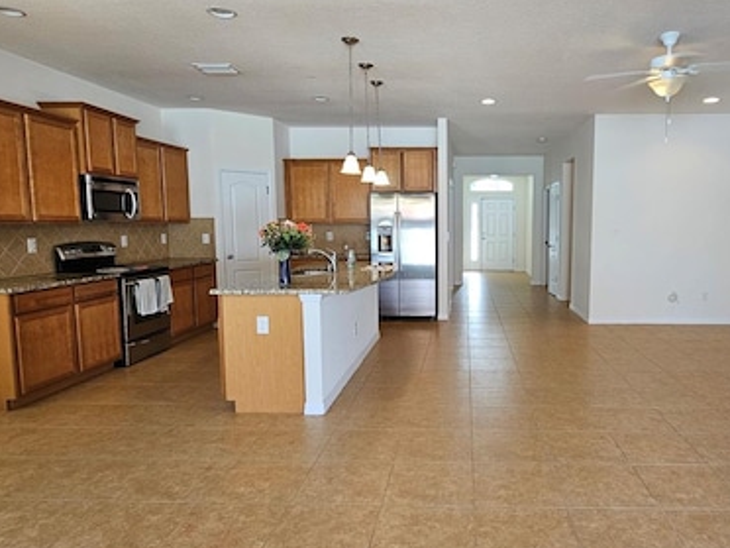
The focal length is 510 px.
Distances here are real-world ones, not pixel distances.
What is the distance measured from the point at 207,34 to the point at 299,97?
179cm

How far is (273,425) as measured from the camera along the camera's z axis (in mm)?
3454

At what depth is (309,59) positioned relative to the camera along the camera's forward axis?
4.26m

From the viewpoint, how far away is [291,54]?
4.14 metres

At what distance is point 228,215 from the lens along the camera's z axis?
672 centimetres

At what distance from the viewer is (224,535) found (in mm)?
2267

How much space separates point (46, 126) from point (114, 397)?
2.18 meters

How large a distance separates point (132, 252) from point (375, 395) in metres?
3.51

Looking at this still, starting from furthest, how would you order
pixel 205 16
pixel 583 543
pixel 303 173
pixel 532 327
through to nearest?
pixel 303 173 > pixel 532 327 > pixel 205 16 > pixel 583 543

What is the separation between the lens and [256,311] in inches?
143

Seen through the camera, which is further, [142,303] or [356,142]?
[356,142]

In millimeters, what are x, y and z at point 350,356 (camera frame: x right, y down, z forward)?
(-89, 689, 4370)

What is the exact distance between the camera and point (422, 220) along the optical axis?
261 inches

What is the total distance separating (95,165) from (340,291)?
9.10 feet

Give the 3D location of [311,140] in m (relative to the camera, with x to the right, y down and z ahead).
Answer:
(-0.68, -1.84, 7.31)

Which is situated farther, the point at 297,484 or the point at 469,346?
the point at 469,346

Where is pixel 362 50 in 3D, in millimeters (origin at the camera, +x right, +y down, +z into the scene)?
(6, -1694, 3938)

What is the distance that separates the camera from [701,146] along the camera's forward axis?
5645 mm

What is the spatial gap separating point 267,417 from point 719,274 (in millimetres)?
5585

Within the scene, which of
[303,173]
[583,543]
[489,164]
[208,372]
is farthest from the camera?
[489,164]

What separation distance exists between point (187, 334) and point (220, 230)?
1.39m

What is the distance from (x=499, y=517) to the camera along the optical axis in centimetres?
218
